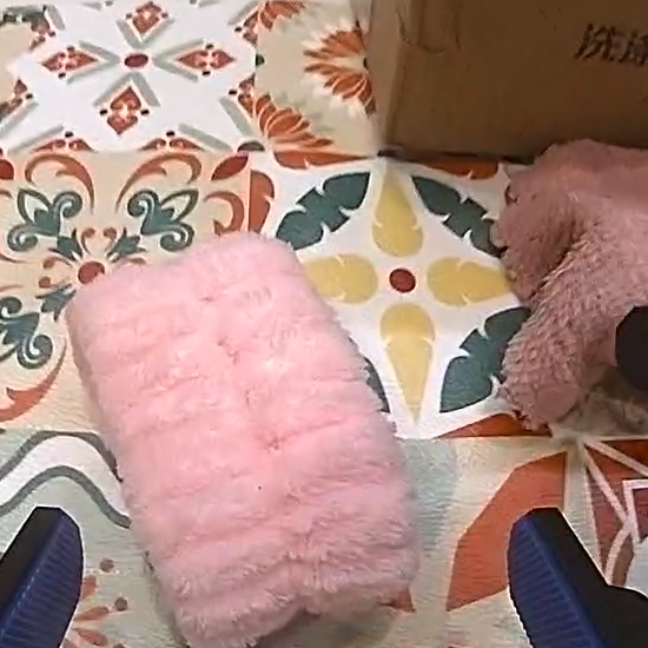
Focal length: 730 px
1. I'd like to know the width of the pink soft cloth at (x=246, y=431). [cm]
5.2 centimeters.
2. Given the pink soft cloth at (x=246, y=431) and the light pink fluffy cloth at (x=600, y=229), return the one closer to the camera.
The pink soft cloth.
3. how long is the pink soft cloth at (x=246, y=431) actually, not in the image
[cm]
8.0 centimeters.
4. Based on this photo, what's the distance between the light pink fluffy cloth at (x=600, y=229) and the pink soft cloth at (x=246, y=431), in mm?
94 millimeters.
